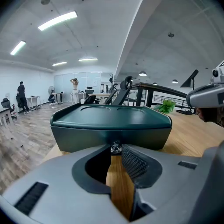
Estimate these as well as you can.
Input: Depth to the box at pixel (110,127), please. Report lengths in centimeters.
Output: 11.3 cm from the camera.
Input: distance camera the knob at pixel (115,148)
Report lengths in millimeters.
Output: The depth is 107 mm.
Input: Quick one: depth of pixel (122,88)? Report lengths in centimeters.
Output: Estimated at 84.5 cm.
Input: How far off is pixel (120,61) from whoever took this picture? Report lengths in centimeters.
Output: 234.8 cm or so.
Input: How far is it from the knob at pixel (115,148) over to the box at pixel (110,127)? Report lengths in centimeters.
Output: I get 3.9 cm.
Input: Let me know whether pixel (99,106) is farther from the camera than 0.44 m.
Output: no
